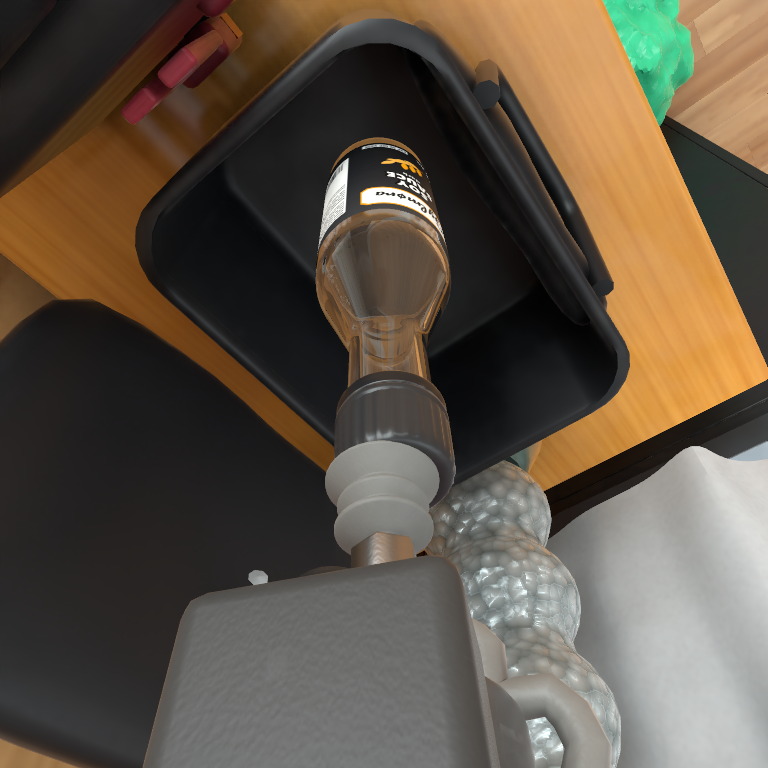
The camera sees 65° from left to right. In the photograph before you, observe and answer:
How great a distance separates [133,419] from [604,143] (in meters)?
0.335

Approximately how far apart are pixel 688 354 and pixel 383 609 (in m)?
0.508

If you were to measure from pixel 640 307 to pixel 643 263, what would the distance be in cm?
3.8

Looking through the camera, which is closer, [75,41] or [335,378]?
[75,41]

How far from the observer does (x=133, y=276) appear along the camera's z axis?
0.437m

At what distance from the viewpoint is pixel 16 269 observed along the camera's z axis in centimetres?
47.8

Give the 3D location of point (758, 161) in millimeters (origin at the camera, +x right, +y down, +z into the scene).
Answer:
(721, -429, 1154)

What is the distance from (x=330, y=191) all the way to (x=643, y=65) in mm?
775

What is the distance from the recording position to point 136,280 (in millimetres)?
439

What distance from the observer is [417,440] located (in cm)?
12.4

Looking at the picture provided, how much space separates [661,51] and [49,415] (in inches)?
36.00

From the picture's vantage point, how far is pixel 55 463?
8.63 inches

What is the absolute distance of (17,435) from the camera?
21.4cm

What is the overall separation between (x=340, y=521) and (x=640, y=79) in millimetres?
922

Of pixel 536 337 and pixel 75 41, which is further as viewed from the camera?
pixel 536 337

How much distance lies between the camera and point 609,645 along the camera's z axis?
418 mm

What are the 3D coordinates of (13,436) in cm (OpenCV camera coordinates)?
(-13.2, 1.9, 21.3)

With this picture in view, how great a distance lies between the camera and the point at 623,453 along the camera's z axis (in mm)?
652

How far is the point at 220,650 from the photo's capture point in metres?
0.061

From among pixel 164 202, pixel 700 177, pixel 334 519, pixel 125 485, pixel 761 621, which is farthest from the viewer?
pixel 700 177

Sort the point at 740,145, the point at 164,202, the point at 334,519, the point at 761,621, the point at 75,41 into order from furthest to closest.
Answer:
the point at 740,145 → the point at 761,621 → the point at 334,519 → the point at 164,202 → the point at 75,41

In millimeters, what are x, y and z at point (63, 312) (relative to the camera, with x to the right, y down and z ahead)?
(-136, -30, 254)

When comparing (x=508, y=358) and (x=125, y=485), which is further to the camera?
(x=508, y=358)
